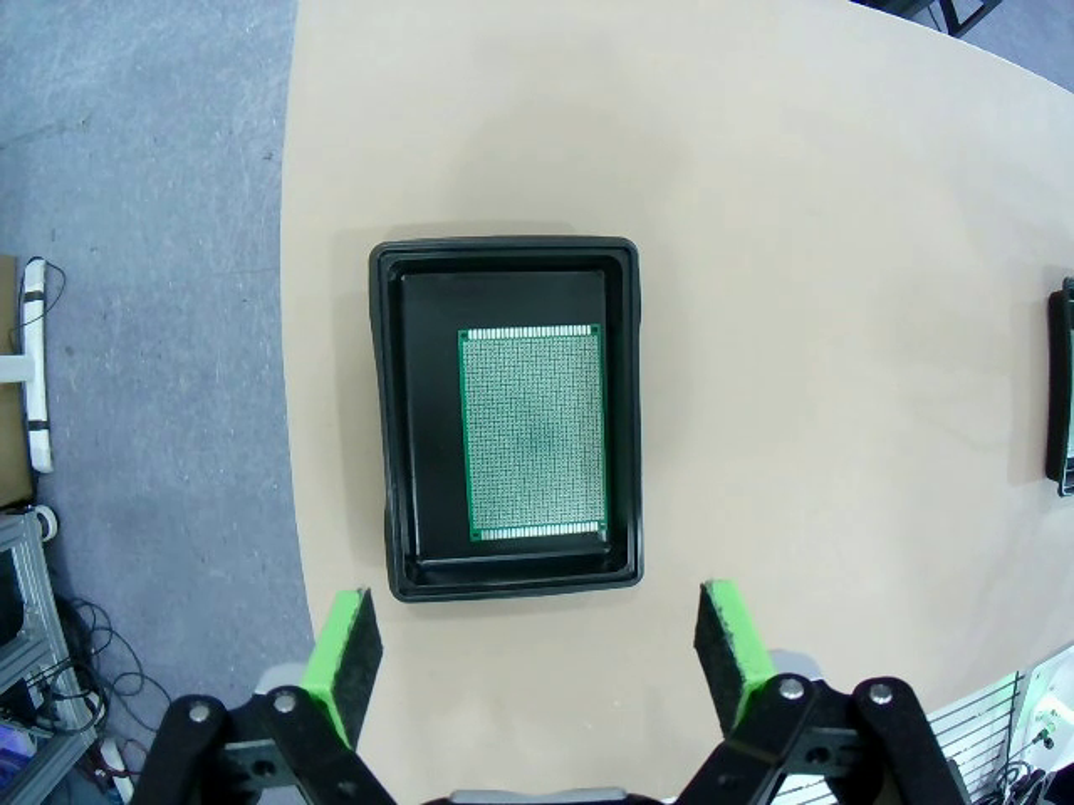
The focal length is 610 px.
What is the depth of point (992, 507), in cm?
39.8
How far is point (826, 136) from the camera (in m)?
0.350
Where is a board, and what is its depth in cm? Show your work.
Pixel: (531, 433)
Edges: (529, 325), (536, 536)
Apparent size = √((536 − 529)² + (536 − 325)²) = 211 px
Physical size ≈ 12.0 cm
Distance from the camera = focal length × physical size ÷ apparent size = 610 × 12.0 ÷ 211 = 34.7 cm
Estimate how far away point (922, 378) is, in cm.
37.5
